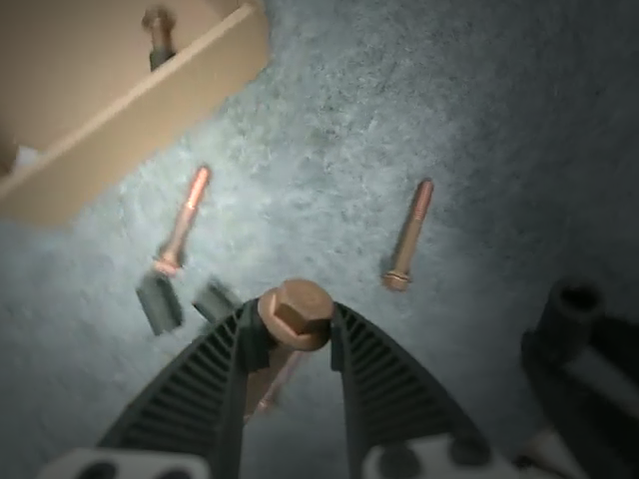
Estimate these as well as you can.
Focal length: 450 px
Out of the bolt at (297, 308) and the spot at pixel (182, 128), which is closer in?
The bolt at (297, 308).
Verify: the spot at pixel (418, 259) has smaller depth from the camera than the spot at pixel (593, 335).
No.
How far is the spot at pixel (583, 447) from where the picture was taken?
141 mm.
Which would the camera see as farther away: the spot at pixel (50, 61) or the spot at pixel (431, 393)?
The spot at pixel (50, 61).
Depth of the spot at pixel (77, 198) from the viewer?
241 mm.
